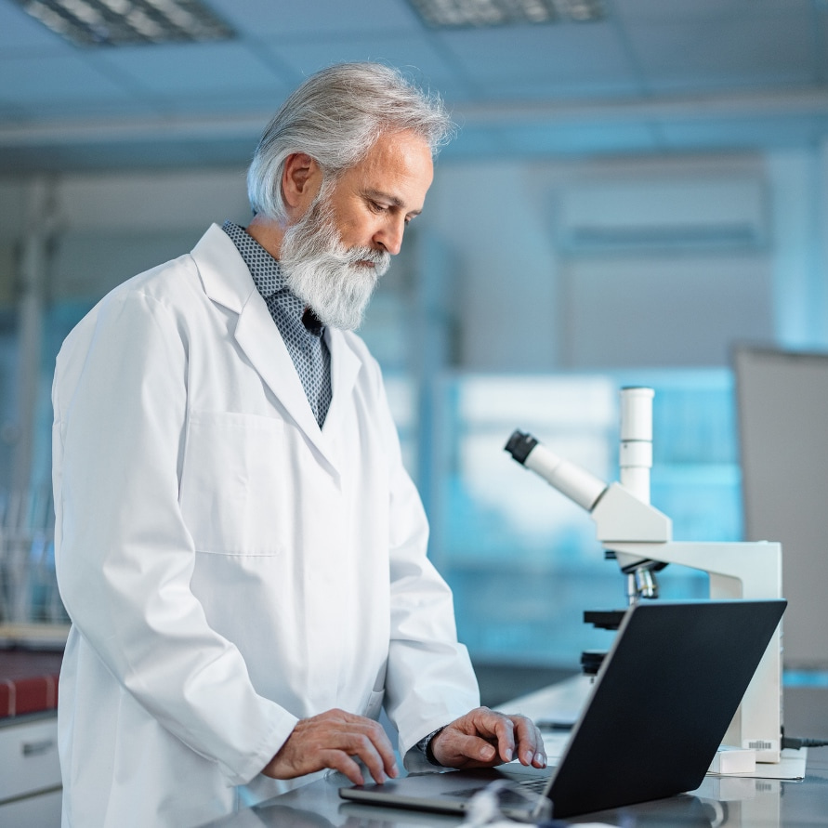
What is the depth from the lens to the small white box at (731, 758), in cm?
136.3
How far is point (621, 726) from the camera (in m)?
1.075
